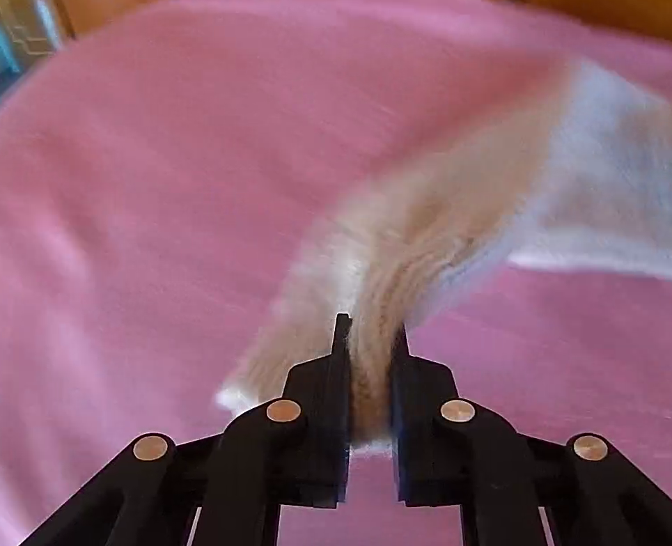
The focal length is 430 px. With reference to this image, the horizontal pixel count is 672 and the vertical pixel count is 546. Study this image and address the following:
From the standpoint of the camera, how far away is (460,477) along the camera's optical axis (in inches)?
2.77

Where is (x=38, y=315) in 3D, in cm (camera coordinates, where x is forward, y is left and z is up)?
(17.1, 14.5, -2.5)

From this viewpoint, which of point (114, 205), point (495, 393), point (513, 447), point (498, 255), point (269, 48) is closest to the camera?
point (513, 447)

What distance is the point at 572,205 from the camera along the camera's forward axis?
0.592 ft

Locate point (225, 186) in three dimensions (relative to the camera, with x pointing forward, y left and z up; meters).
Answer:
(0.205, 0.055, 0.042)

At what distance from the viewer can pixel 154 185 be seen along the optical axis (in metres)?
0.209

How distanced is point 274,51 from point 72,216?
17.2 cm

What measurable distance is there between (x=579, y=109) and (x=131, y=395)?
27.6 cm

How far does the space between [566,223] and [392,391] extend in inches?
5.22

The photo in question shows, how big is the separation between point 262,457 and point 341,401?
2.4cm

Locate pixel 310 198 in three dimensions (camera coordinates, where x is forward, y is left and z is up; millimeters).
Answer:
(197, 12, 34)

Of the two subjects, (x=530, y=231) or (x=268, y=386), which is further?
(x=530, y=231)

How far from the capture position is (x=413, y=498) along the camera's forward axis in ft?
0.236

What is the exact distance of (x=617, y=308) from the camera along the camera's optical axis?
0.156 m

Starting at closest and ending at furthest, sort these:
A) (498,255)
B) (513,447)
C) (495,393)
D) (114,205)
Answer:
(513,447), (495,393), (498,255), (114,205)

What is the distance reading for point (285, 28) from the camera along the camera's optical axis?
281 millimetres

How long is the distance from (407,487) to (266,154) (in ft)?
0.594

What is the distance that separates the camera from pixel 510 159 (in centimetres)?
19.8

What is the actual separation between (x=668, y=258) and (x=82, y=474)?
10.91 inches

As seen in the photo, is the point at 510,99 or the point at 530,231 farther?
the point at 510,99

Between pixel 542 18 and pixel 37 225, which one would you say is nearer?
pixel 37 225

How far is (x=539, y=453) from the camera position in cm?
7.3

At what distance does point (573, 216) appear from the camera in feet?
0.583
